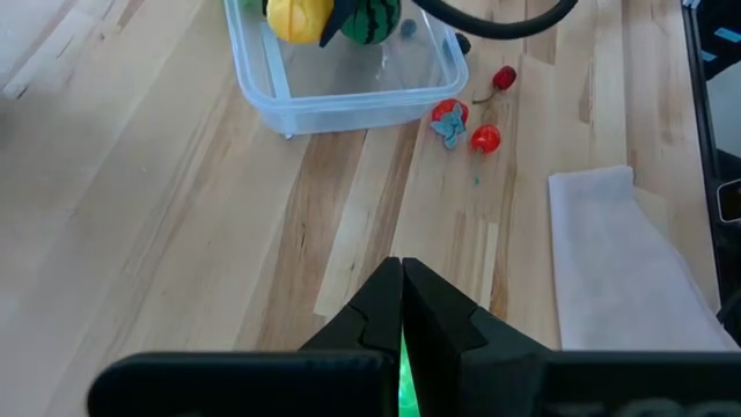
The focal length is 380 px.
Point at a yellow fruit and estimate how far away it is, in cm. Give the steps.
Location: (309, 17)
Opposite edges: (268, 22), (325, 22)
Span in the image = 325 − 268 = 57 px
Real span ≈ 4.5 cm
Depth = focal length × real span / span in the image = 380 × 4.5 / 57 = 30.0 cm
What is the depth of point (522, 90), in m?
0.384
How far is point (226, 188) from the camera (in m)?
0.279
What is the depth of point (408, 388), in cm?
25.3
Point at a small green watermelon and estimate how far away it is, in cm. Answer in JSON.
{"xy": [368, 27], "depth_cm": 31.3}
